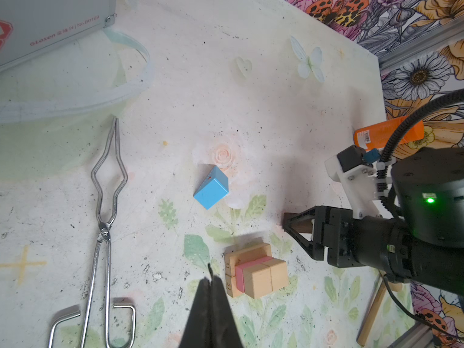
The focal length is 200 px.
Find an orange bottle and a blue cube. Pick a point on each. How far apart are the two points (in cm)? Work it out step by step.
Orange bottle: at (370, 137), depth ≈ 45.7 cm
Blue cube: at (213, 190), depth ≈ 26.6 cm
Offset across the image ≈ 36.9 cm
Depth offset = 45.7 - 26.6 = 19.1 cm
Total distance = sqrt(offset across the image^2 + depth offset^2) = sqrt(36.9^2 + 19.1^2) = 41.6 cm
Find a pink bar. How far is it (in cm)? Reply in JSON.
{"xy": [264, 259], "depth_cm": 29.0}
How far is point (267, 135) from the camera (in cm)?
35.2
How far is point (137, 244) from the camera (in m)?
0.233
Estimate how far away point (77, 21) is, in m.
0.209
